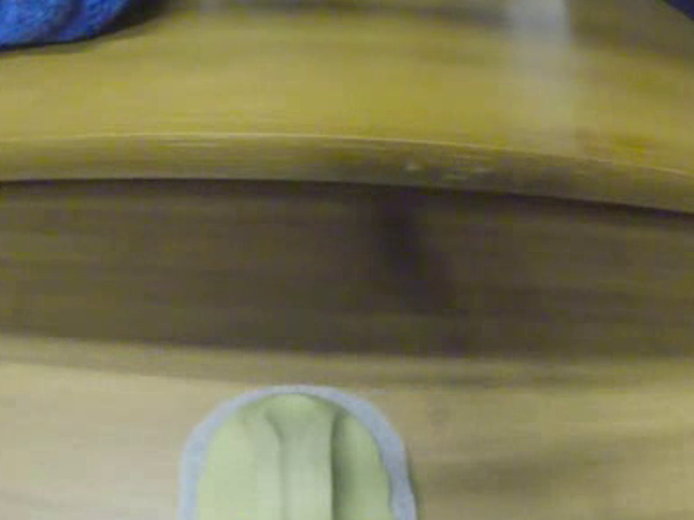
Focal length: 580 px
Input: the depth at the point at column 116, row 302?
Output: About 24 centimetres
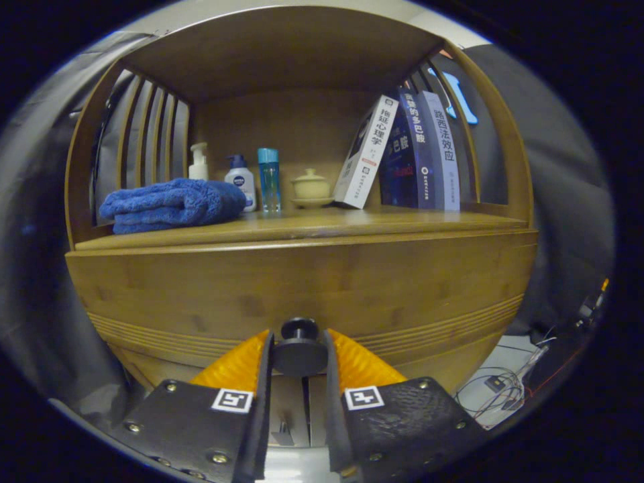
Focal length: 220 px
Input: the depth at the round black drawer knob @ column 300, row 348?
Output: About 12 centimetres
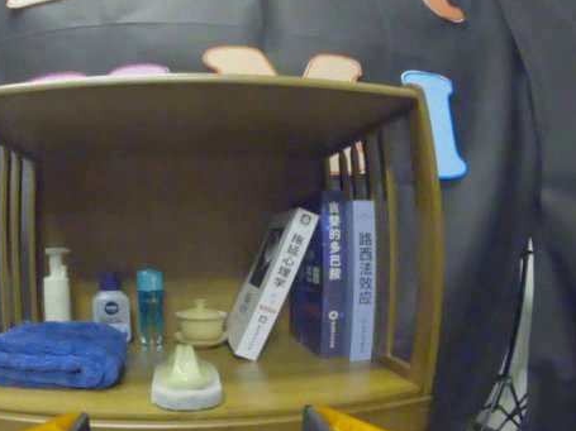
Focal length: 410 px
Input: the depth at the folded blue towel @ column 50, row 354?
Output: About 38 centimetres
